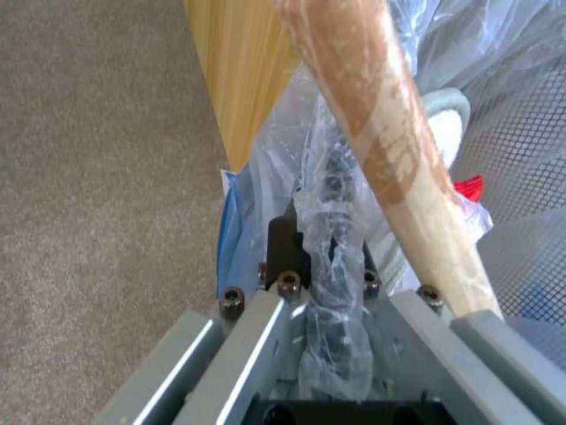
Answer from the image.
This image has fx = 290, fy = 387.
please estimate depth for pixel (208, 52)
about 20.9 in
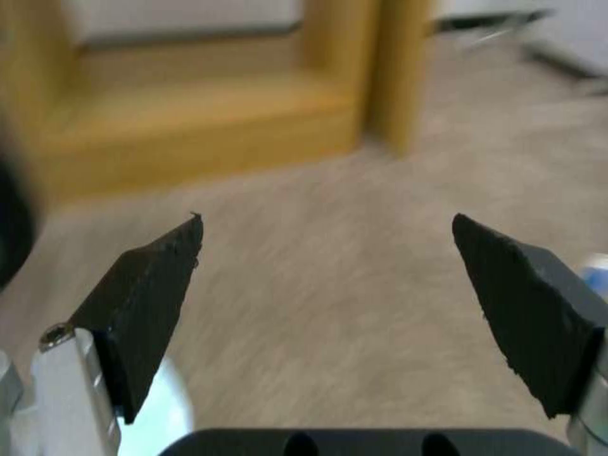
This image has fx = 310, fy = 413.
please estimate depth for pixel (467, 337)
about 15.8 in
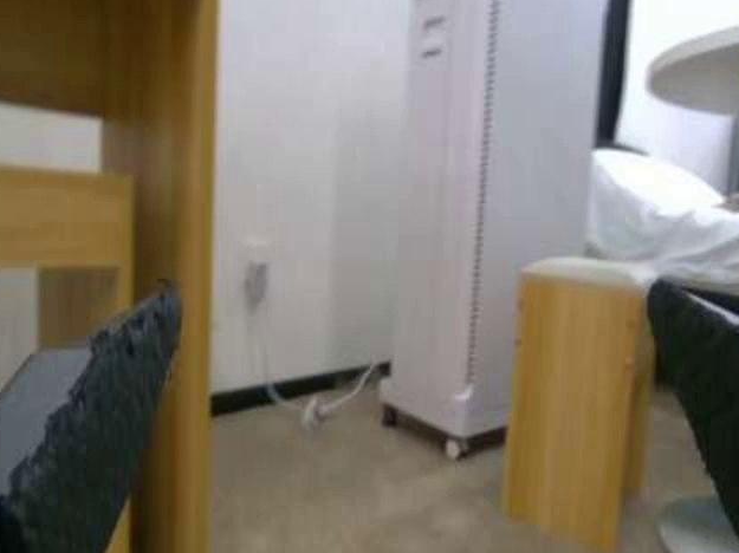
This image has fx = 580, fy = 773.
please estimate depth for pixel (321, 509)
about 47.1 in
